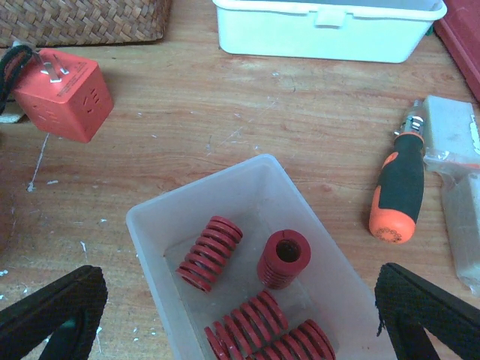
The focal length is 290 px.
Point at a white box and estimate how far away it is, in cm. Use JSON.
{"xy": [362, 30], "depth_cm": 33.9}
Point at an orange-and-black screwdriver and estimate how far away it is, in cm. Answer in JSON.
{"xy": [399, 191], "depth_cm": 24.0}
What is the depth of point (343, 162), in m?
0.297
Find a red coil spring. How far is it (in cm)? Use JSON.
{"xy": [205, 260], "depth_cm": 21.0}
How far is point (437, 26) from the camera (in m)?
0.409
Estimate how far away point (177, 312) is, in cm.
18.8
